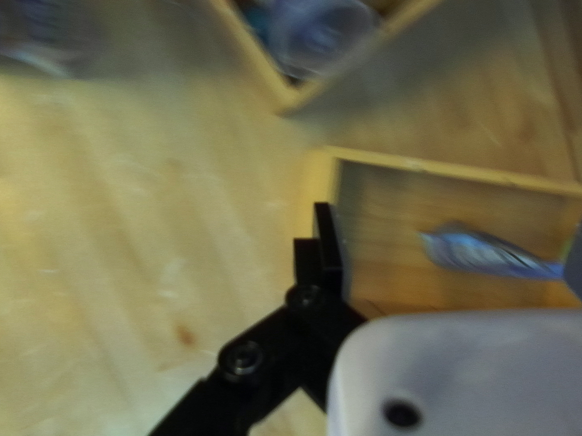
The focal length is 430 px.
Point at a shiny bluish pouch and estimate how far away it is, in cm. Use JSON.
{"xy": [483, 251], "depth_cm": 35.7}
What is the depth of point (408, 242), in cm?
37.2
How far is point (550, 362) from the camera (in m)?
0.070
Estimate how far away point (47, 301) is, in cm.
32.7
